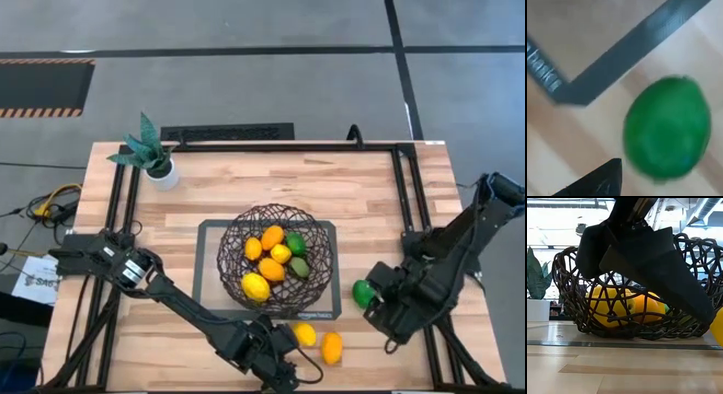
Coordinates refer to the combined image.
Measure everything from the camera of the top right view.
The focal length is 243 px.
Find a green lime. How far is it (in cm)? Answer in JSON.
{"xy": [667, 127], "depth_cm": 17.8}
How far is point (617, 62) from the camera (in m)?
0.227
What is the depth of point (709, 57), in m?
0.231
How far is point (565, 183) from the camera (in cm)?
23.3
